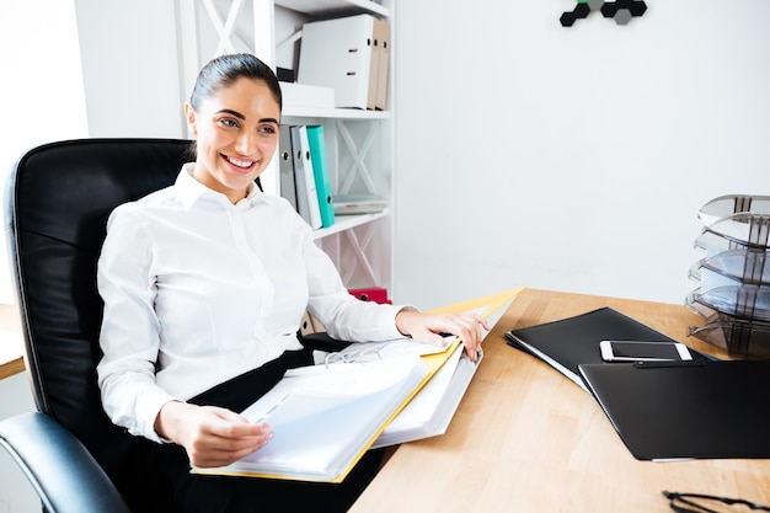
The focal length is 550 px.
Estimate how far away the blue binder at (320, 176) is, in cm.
173.4
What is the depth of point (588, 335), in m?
0.934
